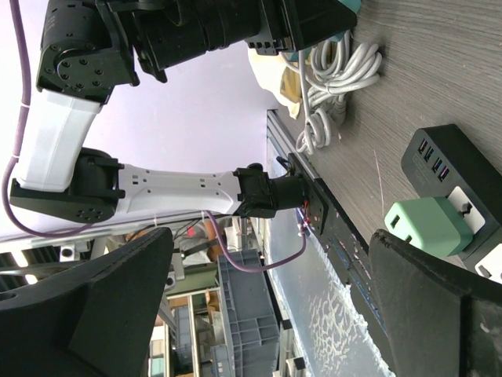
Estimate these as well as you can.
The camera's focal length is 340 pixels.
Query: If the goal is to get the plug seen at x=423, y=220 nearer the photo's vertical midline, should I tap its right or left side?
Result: right
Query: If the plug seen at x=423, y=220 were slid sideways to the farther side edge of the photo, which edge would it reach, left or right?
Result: left
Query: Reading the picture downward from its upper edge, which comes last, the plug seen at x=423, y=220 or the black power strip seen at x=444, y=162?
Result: the plug
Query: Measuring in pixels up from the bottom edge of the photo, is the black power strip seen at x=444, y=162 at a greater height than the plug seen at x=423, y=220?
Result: yes
